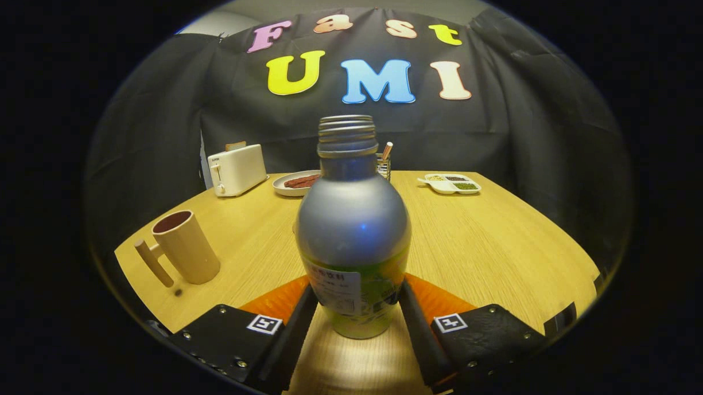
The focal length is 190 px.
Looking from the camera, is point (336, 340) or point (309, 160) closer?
point (336, 340)

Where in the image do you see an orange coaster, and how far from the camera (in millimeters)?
(274,302), 96 millimeters

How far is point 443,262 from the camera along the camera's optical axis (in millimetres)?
227

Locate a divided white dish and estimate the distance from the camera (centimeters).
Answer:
[450,183], 48.1 centimeters

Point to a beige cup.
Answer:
[186,245]

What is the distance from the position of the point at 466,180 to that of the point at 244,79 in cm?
122.3

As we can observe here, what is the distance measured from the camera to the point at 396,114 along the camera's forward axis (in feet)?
2.357

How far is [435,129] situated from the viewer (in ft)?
2.309

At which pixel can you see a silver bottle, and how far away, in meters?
[353, 228], 0.081 meters

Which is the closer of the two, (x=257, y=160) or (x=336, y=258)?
(x=336, y=258)

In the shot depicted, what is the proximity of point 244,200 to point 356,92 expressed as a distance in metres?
0.676

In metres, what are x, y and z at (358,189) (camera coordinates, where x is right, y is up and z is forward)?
(0.003, 0.004, 0.088)

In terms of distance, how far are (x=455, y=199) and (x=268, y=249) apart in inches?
17.26

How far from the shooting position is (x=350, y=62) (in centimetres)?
65.6

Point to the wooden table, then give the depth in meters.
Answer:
(493, 240), 0.251 meters

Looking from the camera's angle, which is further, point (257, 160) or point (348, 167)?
point (257, 160)

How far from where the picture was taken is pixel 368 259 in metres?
0.083

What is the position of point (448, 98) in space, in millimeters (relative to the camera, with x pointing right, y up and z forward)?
(422, 508, 642)

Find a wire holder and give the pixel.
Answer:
[383,165]

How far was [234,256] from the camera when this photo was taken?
0.884ft

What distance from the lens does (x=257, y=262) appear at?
255 mm

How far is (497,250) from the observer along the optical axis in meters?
0.226

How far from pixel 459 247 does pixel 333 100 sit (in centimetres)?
80.8
